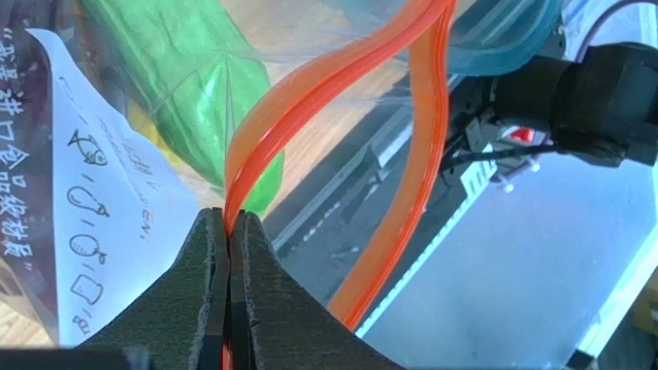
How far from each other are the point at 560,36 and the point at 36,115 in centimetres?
58.8

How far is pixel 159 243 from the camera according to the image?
177 millimetres

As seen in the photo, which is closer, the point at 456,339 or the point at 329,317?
the point at 329,317

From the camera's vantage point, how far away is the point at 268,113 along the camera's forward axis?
14.0cm

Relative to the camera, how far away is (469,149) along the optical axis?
0.592 metres

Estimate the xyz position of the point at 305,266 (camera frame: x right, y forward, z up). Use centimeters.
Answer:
(-1.9, 50.0, -5.9)

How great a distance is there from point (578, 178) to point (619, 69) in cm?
30.3

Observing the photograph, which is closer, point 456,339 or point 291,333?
point 291,333

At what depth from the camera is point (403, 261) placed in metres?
0.583

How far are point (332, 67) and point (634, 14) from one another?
2.389 feet

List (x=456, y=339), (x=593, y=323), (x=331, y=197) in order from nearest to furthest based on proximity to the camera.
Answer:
(x=331, y=197) → (x=456, y=339) → (x=593, y=323)

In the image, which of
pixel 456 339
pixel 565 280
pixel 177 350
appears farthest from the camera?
pixel 565 280

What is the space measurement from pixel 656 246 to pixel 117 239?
1.016 meters

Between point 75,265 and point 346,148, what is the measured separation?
332mm

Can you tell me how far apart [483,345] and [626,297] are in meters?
0.369

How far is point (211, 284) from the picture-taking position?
10.0cm

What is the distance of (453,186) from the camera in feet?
1.982

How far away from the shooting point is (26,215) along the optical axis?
17.8 centimetres

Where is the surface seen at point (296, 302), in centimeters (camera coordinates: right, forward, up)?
(-0.5, 9.5, -1.6)

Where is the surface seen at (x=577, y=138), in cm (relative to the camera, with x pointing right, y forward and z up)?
(18.2, 52.7, 3.6)

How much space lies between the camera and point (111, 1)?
0.626 feet

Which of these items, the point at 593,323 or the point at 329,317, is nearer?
the point at 329,317

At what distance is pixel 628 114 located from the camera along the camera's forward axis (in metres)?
0.498
